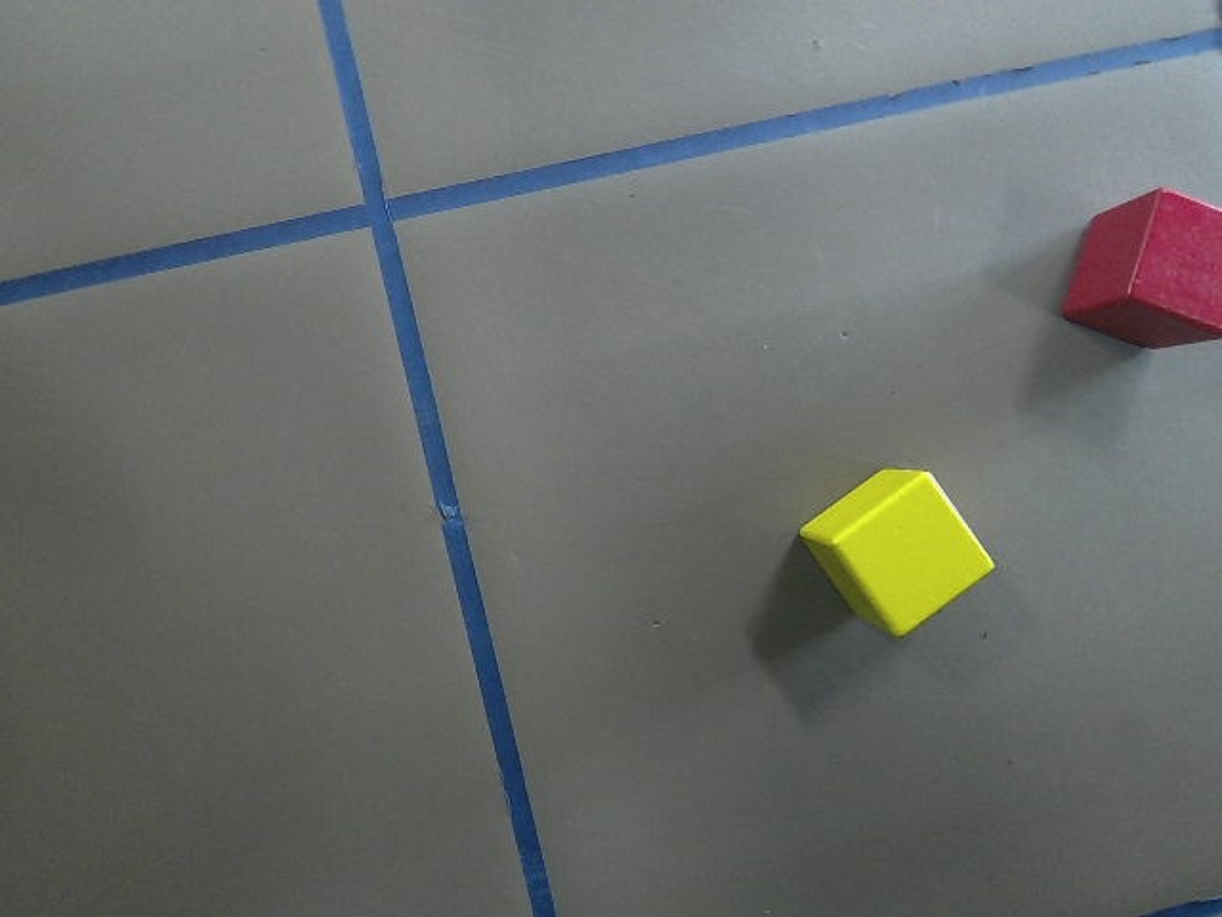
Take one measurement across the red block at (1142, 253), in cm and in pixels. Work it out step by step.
True size ~ 6.6 cm
Opposite edges: (1142, 197), (1142, 344)
Apparent size = 344 - 197 = 147 px
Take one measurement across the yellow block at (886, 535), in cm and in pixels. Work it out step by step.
True size ~ 6.2 cm
Opposite edges: (854, 489), (939, 609)
Apparent size = sqrt((939 - 854)**2 + (609 - 489)**2) = 147 px
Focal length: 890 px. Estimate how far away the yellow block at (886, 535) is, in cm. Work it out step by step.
Distance = focal length * true size / apparent size = 890 * 6.2 / 147 = 37.5 cm
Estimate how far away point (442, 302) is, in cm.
38.5
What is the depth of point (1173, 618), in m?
0.41
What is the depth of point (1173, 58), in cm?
40.7
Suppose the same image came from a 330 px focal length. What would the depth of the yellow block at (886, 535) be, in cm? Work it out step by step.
Distance = focal length * true size / apparent size = 330 * 6.2 / 147 = 13.9 cm
